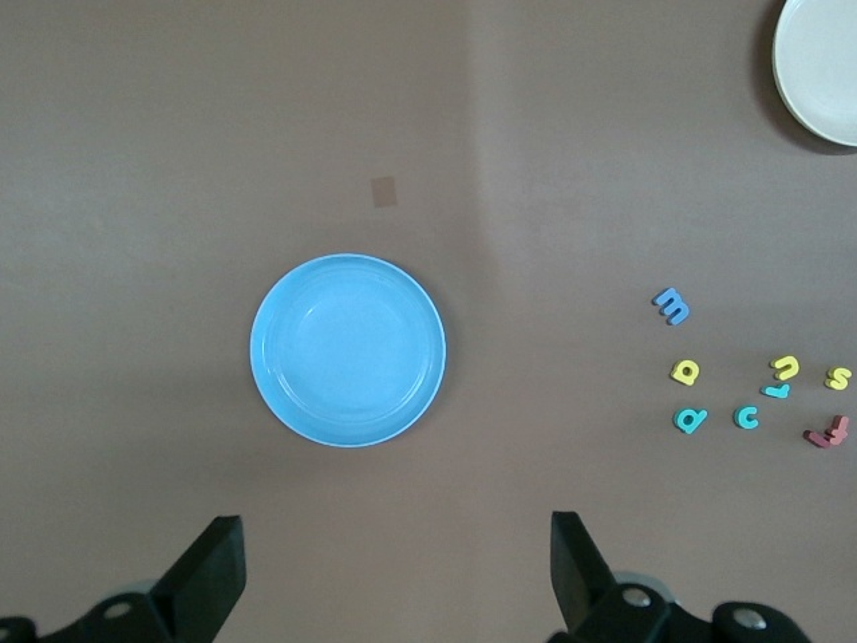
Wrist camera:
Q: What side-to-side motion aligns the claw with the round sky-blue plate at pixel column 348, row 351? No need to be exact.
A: 8 centimeters to the left
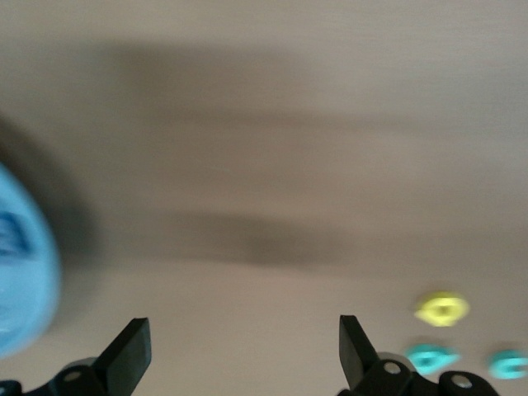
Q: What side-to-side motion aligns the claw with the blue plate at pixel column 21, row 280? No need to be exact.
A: 16 centimeters to the left
